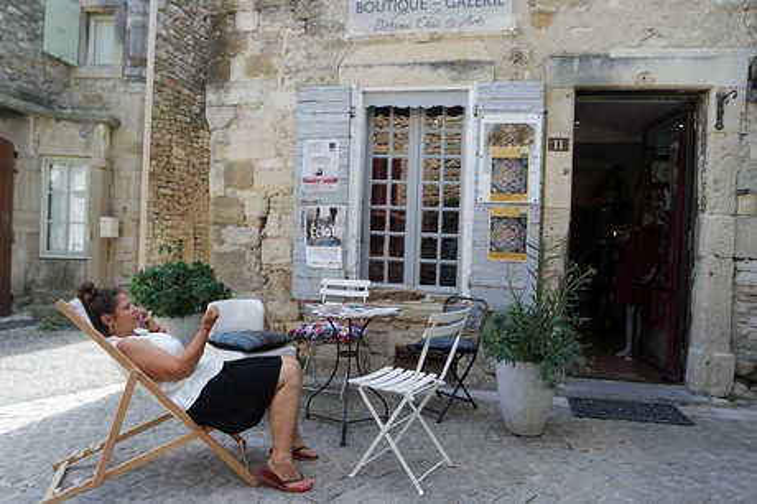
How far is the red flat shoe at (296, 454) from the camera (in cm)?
265.5
